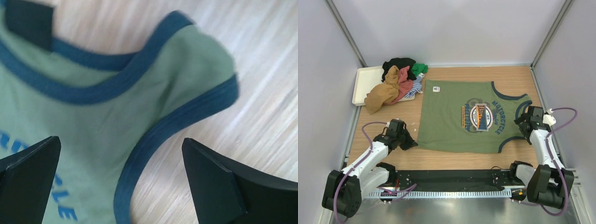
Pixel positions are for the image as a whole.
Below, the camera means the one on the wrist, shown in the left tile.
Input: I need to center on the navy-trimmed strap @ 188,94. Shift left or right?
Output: Right.
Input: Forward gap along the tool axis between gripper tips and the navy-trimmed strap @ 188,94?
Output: 1.6 inches.
